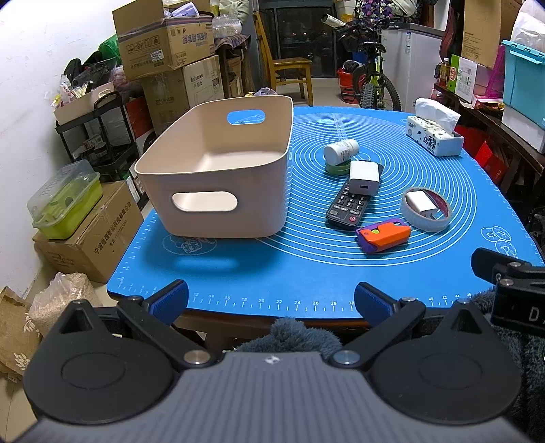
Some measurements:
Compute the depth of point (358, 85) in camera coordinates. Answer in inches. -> 67.1
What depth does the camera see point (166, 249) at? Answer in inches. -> 13.6
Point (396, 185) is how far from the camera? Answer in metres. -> 0.410
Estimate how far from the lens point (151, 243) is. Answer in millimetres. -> 357
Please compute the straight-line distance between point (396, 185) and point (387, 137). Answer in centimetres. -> 21.7
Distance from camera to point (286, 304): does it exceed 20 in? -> no
